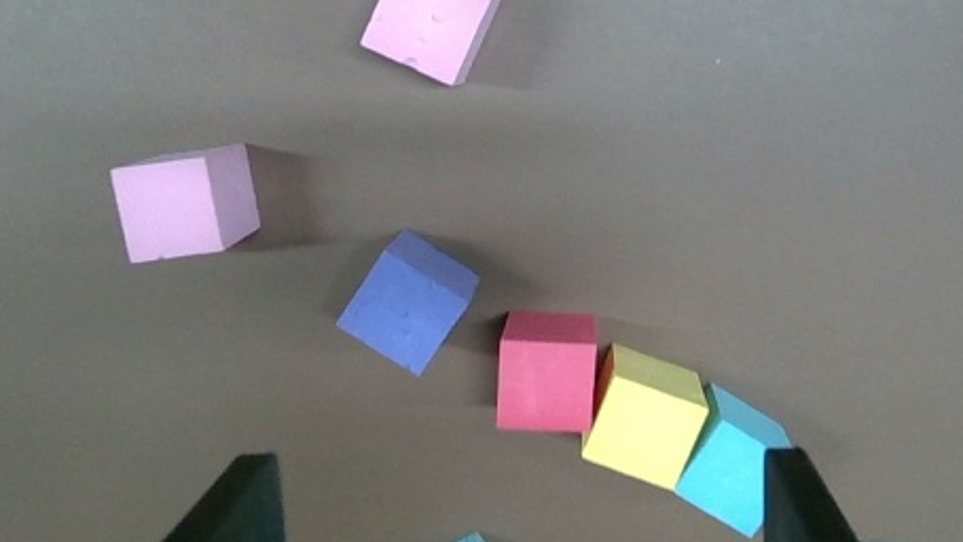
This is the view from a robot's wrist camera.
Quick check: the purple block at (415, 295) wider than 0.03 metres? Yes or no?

Yes.

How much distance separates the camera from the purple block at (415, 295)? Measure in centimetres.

The depth is 50.5 centimetres.

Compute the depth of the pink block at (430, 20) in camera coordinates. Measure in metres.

It's roughly 0.480 metres from the lens.

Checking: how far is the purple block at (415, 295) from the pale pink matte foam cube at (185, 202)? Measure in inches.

My estimate is 5.9 inches.

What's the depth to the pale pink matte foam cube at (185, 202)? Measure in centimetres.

Close to 49.4 centimetres.

